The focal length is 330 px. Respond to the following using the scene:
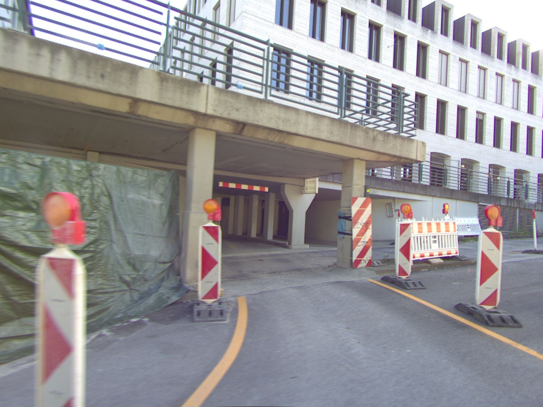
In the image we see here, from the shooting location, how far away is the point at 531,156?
3226 cm

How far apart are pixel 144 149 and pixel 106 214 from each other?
4.96m

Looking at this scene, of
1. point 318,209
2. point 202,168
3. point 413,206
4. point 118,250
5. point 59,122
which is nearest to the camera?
point 118,250

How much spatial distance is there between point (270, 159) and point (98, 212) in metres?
5.78

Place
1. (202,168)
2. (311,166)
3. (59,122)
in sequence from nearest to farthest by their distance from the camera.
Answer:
(202,168), (59,122), (311,166)

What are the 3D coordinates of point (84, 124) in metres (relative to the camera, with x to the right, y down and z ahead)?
(-3.84, -1.56, 6.73)

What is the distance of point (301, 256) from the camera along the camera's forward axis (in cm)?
1053

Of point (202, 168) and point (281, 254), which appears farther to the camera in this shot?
point (281, 254)

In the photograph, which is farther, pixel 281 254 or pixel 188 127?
pixel 281 254

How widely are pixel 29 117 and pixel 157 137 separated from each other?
243cm

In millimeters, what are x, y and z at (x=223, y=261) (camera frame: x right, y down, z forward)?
(-1375, 1578, 9393)

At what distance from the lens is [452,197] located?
18.2m

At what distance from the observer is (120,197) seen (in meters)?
4.71

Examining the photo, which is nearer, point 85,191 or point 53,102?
point 85,191

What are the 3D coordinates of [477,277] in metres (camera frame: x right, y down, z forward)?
(2.93, 1.02, 4.87)

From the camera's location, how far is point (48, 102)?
16.5 feet

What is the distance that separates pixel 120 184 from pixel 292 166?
6.43m

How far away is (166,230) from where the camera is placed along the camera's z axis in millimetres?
5723

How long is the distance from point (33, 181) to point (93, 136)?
15.5 feet

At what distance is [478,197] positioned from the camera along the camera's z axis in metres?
19.2

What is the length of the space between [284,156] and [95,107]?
505cm

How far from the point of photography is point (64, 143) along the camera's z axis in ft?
28.3

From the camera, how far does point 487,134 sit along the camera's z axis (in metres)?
29.3
